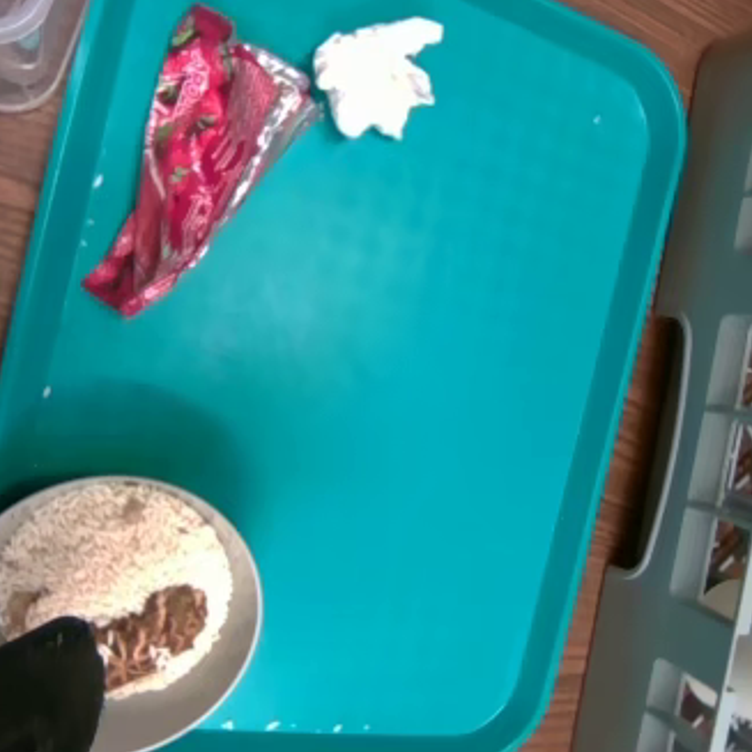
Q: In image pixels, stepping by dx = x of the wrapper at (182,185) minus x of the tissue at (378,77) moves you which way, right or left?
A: left
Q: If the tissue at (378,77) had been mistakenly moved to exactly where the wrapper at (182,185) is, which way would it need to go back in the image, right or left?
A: right
